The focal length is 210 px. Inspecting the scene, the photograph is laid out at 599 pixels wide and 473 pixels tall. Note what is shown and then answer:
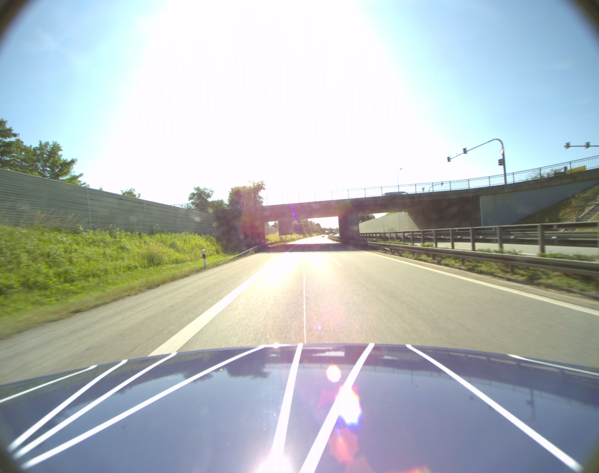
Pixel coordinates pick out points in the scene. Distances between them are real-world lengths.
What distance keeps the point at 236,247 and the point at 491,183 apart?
107 ft

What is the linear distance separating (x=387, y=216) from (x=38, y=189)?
2528 inches

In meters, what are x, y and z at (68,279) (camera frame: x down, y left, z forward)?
(1.50, 8.58, 7.77)

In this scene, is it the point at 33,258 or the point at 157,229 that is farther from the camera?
the point at 157,229

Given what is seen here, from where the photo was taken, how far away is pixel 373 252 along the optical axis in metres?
18.7

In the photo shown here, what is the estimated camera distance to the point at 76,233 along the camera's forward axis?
11.0 m

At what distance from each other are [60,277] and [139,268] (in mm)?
3384

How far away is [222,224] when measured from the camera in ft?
97.5

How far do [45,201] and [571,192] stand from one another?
4213cm

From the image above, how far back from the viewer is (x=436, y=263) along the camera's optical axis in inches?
404

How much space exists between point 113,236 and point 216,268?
7.00 meters

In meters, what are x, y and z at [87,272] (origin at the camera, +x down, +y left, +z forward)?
(1.39, 8.66, 8.56)

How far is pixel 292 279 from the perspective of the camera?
8093mm

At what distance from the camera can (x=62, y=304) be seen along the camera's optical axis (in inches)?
256

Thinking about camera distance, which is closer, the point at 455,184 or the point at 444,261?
the point at 444,261

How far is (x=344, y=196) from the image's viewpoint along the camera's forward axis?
2710 cm

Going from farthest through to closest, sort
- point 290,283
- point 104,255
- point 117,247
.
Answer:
point 117,247 → point 104,255 → point 290,283

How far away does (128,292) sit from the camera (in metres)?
6.68

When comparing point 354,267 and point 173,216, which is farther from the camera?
point 173,216

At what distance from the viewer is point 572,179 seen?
70.8ft

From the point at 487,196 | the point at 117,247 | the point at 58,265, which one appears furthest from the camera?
the point at 487,196

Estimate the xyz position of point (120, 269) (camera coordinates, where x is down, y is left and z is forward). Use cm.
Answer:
(144, 858, 1001)

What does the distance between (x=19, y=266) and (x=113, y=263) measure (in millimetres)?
3202
